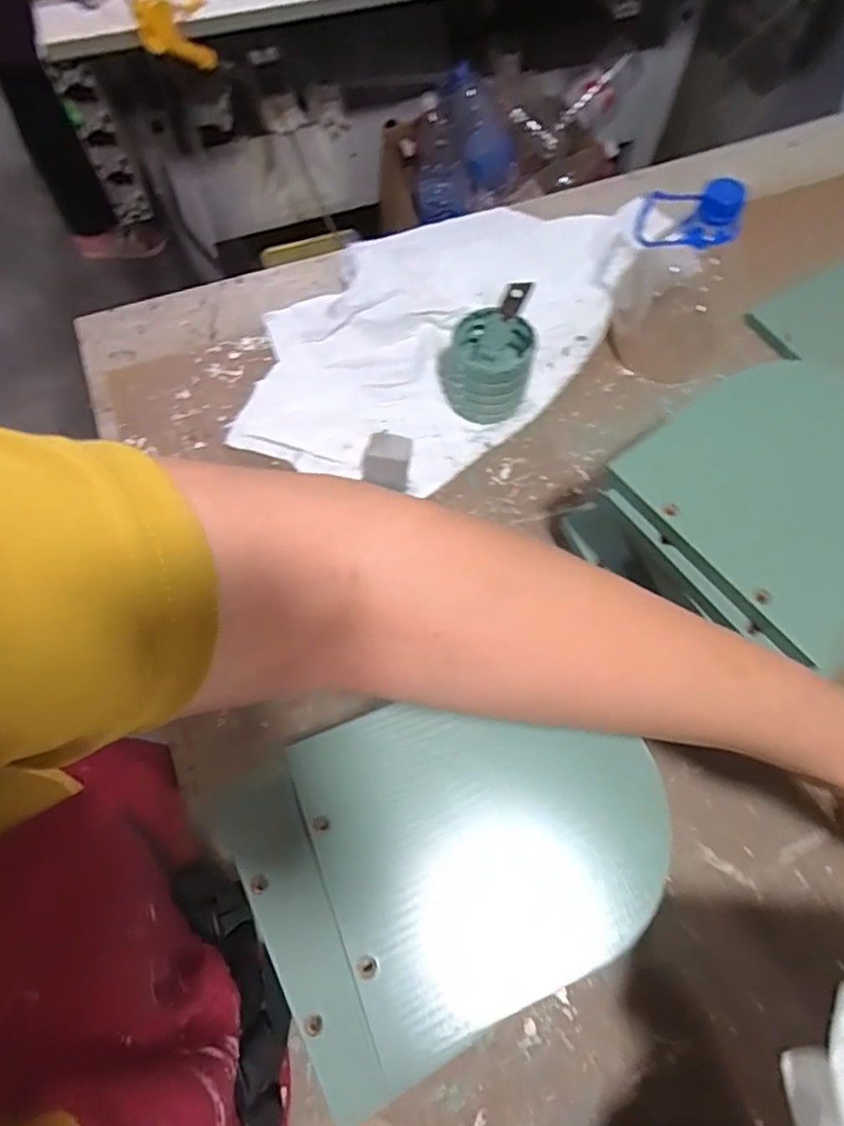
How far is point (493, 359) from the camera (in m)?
0.45
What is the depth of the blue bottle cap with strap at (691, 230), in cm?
43.4
